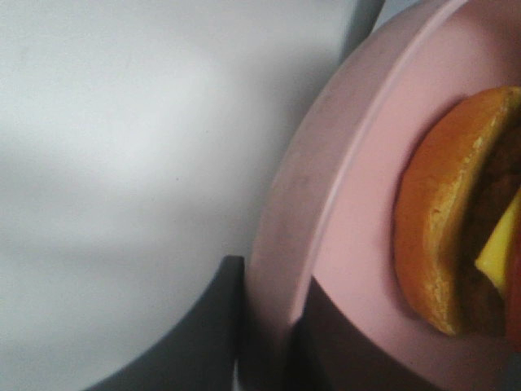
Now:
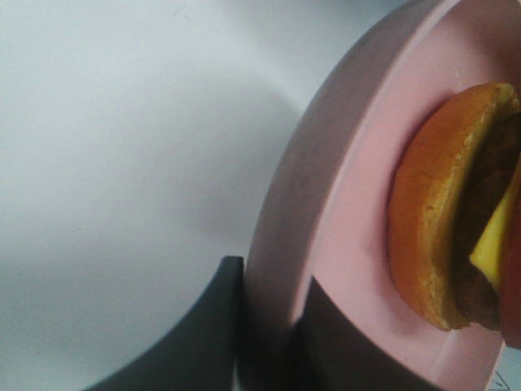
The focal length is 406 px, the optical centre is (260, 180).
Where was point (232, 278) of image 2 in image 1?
on the gripper
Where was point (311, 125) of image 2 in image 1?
moved
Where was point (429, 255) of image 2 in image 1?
moved
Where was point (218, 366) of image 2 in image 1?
on the gripper
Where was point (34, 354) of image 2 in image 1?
out of view
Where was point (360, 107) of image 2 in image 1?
moved
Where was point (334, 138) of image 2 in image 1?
moved
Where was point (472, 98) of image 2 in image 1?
moved
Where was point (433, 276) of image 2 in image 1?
moved
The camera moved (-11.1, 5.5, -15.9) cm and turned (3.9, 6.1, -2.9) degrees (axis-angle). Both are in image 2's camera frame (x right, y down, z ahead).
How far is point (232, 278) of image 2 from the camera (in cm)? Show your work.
In image 1: it moves with the camera, so can't triangulate
Depth ≈ 9.8 cm
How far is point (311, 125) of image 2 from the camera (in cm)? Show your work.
In image 1: it moved, so can't triangulate
Depth ≈ 9.3 cm
